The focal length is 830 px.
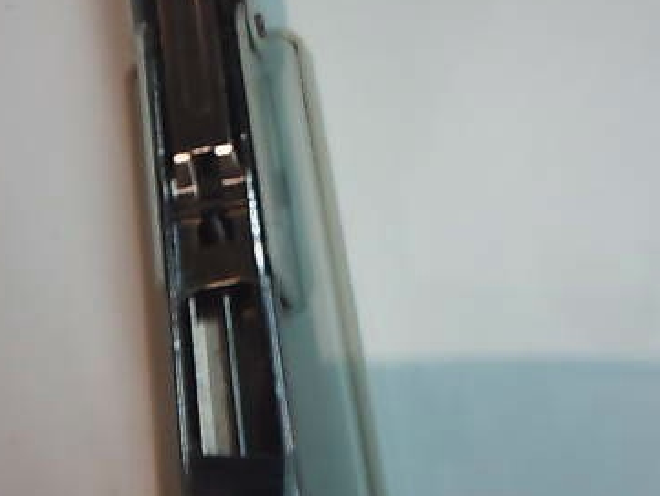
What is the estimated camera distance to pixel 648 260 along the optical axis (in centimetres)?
15.4

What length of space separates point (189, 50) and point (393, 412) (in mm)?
73

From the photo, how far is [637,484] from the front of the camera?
142 mm

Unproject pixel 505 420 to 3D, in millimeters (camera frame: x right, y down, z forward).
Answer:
(31, 30, 147)

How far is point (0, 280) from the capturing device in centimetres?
16.3

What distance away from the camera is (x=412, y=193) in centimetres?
16.1

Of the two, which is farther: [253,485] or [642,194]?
[642,194]

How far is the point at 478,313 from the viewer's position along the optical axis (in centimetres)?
15.3

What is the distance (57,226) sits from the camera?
0.544ft

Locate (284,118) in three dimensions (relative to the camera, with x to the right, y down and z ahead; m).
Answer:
(-0.009, -0.026, 0.166)

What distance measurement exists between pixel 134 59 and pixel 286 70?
0.110ft

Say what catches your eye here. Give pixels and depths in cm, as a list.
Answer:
- silver magazine (203,260): 13.1 cm

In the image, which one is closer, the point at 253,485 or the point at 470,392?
the point at 253,485

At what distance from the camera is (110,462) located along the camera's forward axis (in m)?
0.15

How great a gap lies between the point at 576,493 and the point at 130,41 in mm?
125

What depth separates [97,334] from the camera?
158mm

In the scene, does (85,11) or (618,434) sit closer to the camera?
(618,434)

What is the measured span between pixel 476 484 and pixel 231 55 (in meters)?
0.09
